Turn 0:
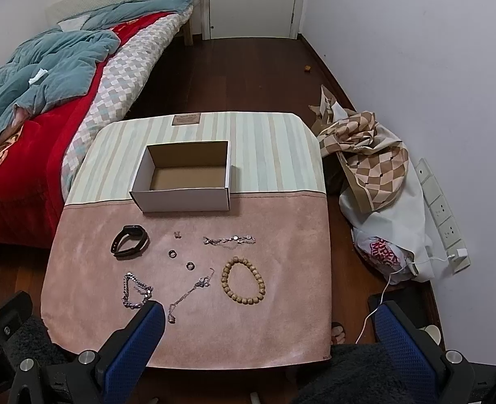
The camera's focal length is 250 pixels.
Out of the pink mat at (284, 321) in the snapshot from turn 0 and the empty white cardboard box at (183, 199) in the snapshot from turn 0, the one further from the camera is the empty white cardboard box.
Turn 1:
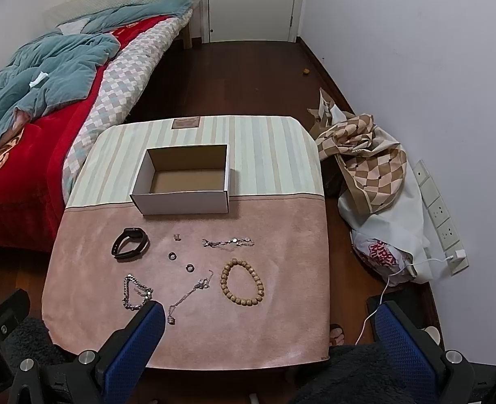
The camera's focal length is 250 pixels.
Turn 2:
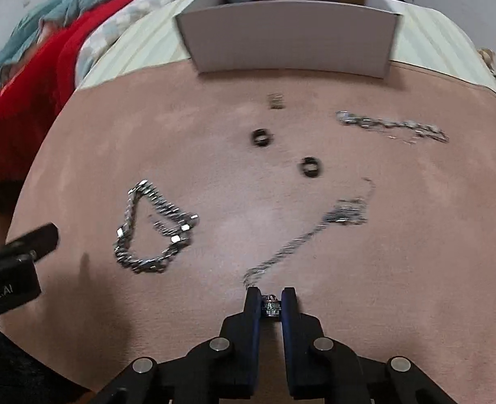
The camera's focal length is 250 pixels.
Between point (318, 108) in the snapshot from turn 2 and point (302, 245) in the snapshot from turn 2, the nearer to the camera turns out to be point (302, 245) in the snapshot from turn 2.
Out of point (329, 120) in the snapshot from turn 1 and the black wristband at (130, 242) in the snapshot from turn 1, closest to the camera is the black wristband at (130, 242) in the snapshot from turn 1.
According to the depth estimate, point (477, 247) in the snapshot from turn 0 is 52.5 centimetres from the camera.
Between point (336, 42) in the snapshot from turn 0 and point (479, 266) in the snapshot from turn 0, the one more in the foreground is point (479, 266) in the snapshot from turn 0.
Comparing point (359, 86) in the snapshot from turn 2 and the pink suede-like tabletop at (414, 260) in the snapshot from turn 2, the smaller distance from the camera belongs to the pink suede-like tabletop at (414, 260) in the snapshot from turn 2.
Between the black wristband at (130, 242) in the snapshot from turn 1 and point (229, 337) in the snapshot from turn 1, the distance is 26.2 centimetres.
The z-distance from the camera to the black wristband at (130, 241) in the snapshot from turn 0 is 44.5 centimetres.
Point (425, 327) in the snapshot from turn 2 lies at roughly 10.0 centimetres from the camera.
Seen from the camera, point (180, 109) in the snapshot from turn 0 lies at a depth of 142.1 centimetres.
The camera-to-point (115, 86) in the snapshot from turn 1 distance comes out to 77.9 centimetres.
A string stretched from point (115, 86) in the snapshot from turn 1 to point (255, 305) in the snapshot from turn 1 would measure 89.1 centimetres.
